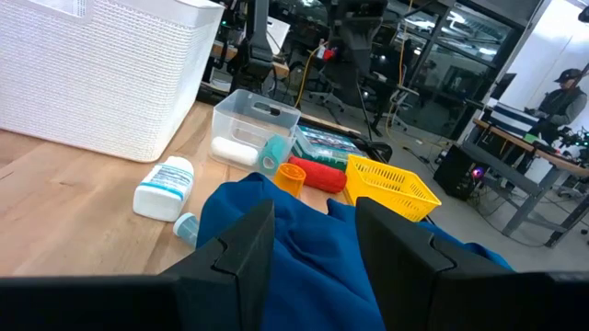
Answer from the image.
distance, fingertips to the white bottle at <162, 191> (centimeters): 25.0
distance, fingertips to the teal roll at <272, 155> (centimeters): 38.3
distance, fingertips to the red roll at <326, 178> (centimeters): 40.7
